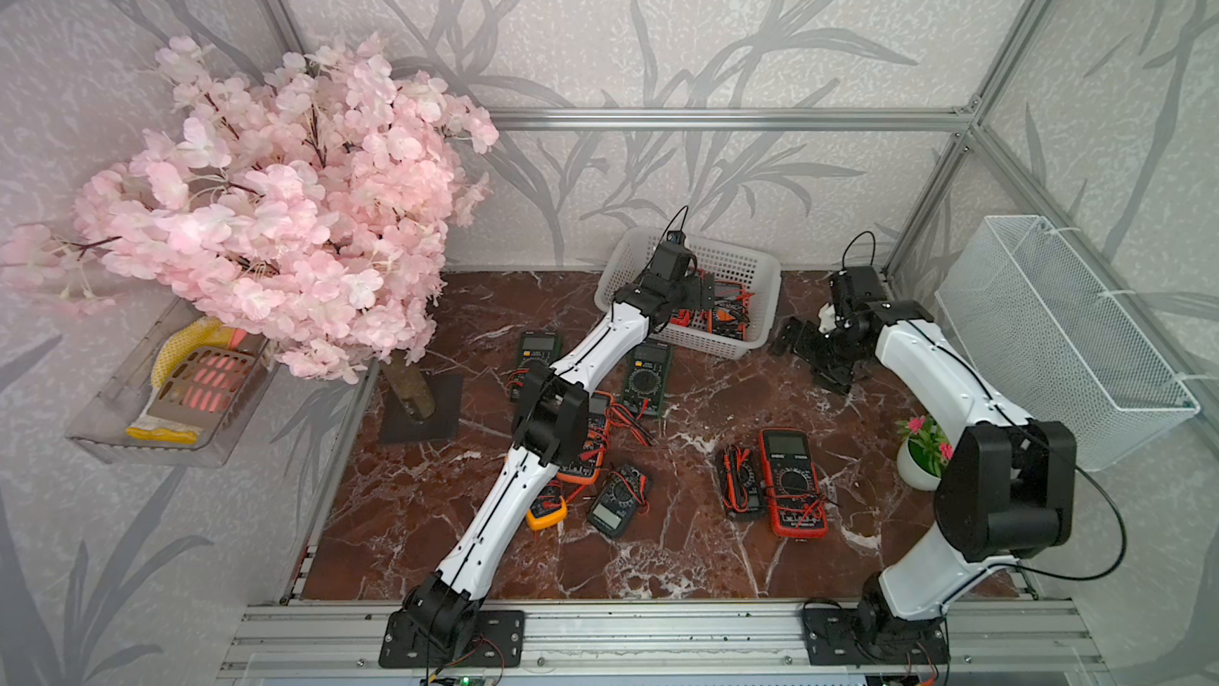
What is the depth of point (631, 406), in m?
0.973
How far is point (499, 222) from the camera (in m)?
1.174
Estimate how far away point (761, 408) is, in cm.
100.7
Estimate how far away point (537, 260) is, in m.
1.260
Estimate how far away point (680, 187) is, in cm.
111.1
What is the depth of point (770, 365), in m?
1.065
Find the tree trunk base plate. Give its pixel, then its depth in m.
(444, 420), 0.977 m
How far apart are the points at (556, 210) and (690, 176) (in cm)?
30.3
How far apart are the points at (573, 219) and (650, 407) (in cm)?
46.7
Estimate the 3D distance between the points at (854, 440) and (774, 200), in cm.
52.4
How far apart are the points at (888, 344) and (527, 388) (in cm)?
46.1
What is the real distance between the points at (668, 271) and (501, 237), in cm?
51.3
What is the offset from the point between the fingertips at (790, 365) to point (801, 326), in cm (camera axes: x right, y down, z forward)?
-0.7, -7.1, -7.8
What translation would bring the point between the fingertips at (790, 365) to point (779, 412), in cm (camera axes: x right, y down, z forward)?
0.7, 9.9, 8.8
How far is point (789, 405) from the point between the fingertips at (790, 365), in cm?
13.5
